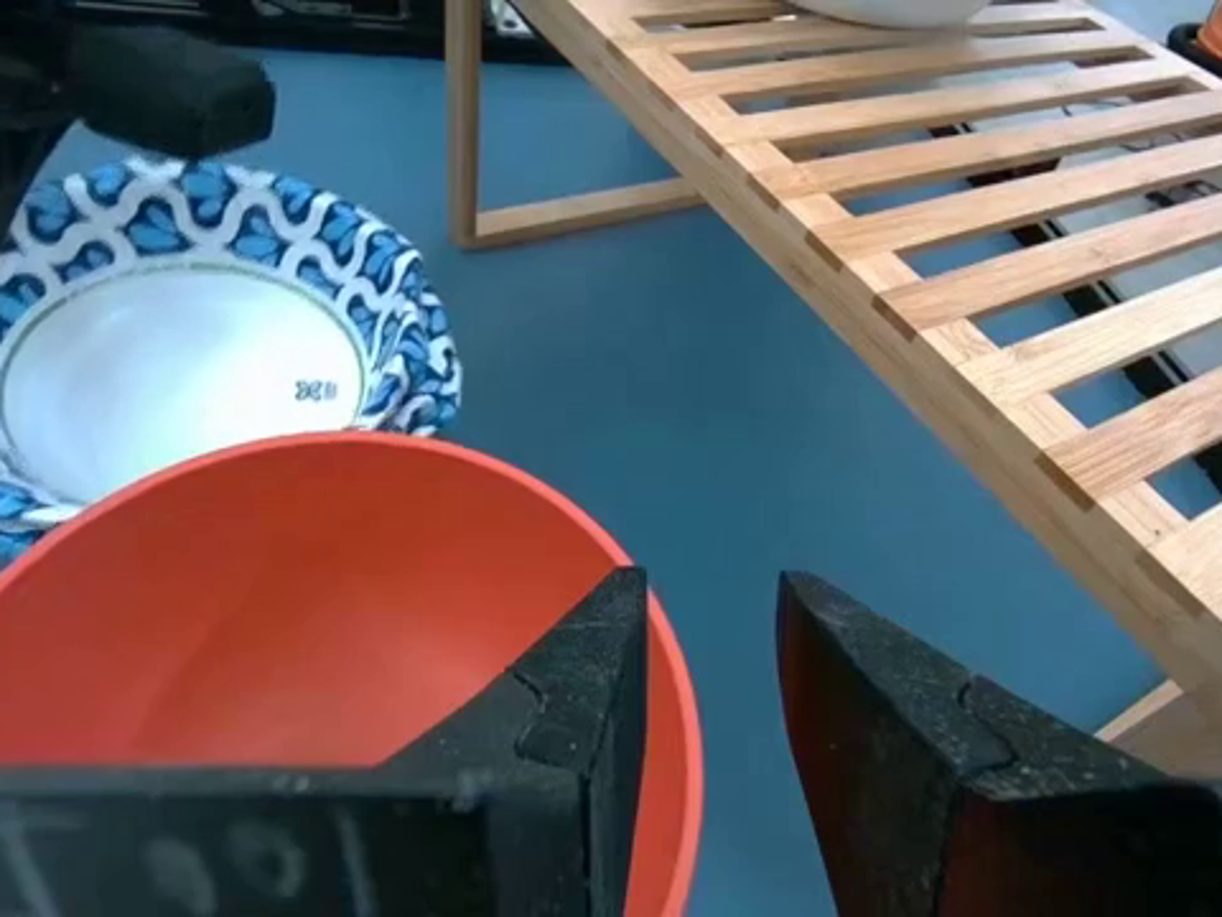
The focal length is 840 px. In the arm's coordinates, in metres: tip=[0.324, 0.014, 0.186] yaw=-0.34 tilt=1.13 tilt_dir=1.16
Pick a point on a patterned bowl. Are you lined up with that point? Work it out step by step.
Patterned bowl: at (199, 317)
Where the gripper would land, going straight down: below the image
Gap right in the image ≈ -0.172 m
Gap up in the image ≈ 0.223 m
Image right, in the arm's axes = (cos(yaw), sin(yaw)) = (cos(-0.34), sin(-0.34)) = (0.943, -0.333)
Image up, in the arm's axes = (-sin(yaw), cos(yaw)) = (0.333, 0.943)
Move = gap right * image right + gap up * image up = -0.172 * (0.943, -0.333) + 0.223 * (0.333, 0.943) = (-0.088, 0.268) m
New position = tip + move = (0.324, 0.014) + (-0.088, 0.268) = (0.236, 0.282) m
Distance to move = sqrt((-0.088)^2 + 0.268^2) = 0.282 m
Lined up (within 0.02 m)? 0.282 >= 0.02, so no
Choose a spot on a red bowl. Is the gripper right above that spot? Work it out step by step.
Red bowl: at (283, 602)
Where the gripper would land, going straight down: below the image
Gap right in the image ≈ -0.090 m
Gap up in the image ≈ 0.069 m
Image right, in the arm's axes = (cos(yaw), sin(yaw)) = (cos(-0.34), sin(-0.34)) = (0.943, -0.333)
Image up, in the arm's axes = (-sin(yaw), cos(yaw)) = (0.333, 0.943)
Move = gap right * image right + gap up * image up = -0.090 * (0.943, -0.333) + 0.069 * (0.333, 0.943) = (-0.062, 0.095) m
New position = tip + move = (0.324, 0.014) + (-0.062, 0.095) = (0.262, 0.109) m
Distance to move = sqrt((-0.062)^2 + 0.095^2) = 0.113 m
Lined up (within 0.02 m)? 0.113 >= 0.02, so no
